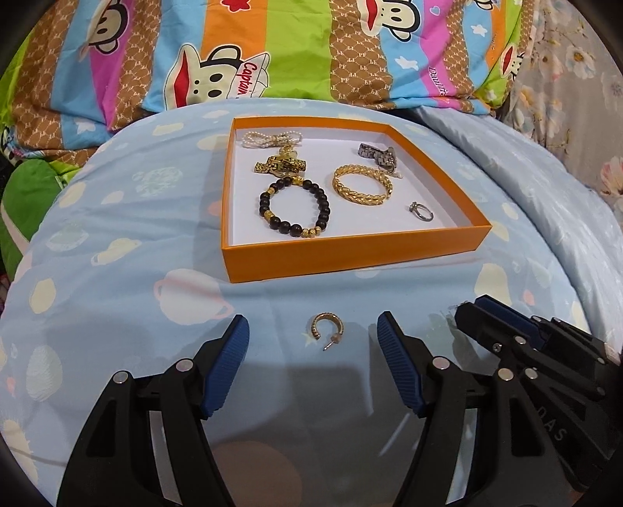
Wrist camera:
The spot at pixel [439, 78] farther than the spot at pixel [400, 156] by? Use centimeters. -> roughly 20 cm
The spot at pixel [351, 298] farther than the spot at pixel [404, 367] by? Use centimeters. -> roughly 6 cm
The spot at pixel [344, 304] farther than the spot at pixel [219, 406] by? Use centimeters. -> roughly 7 cm
